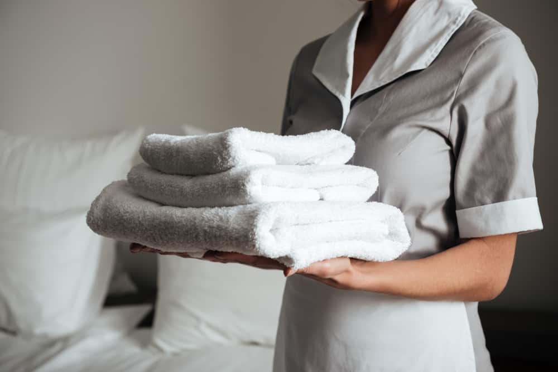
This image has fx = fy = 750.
length estimate for the folded white towel near (254, 227): 346 millimeters.
larger of pair the stack of towels and the short sleeve near (495, 140): The stack of towels.
distance between the stack of towels near (252, 199) and the short sleeve near (495, 140): 352 millimeters.
closer to camera (the short sleeve near (495, 140) vs the stack of towels): The stack of towels.
closest between the rolled sleeve cuff and the folded white towel near (254, 227): The folded white towel.
